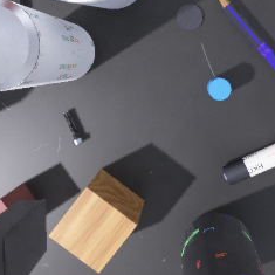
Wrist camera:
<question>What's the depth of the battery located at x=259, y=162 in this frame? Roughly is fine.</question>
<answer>32 cm</answer>
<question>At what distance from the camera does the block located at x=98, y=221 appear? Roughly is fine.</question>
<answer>31 cm</answer>
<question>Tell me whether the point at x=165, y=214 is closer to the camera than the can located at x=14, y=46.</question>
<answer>No</answer>
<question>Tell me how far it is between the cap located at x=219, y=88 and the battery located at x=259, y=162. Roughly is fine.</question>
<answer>8 cm</answer>
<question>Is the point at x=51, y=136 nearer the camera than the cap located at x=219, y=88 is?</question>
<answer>No</answer>
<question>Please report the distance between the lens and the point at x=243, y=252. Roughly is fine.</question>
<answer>28 cm</answer>
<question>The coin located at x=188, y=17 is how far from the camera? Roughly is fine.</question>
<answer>31 cm</answer>
